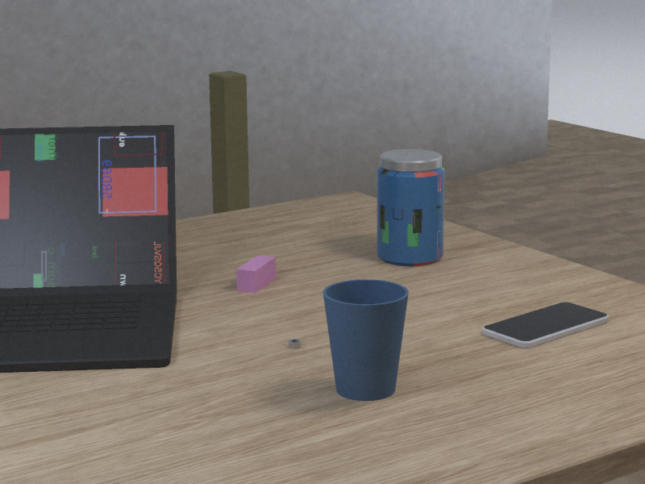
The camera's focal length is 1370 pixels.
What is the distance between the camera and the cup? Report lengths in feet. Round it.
4
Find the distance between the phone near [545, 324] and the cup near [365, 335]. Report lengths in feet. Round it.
1
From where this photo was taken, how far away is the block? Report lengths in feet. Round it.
5
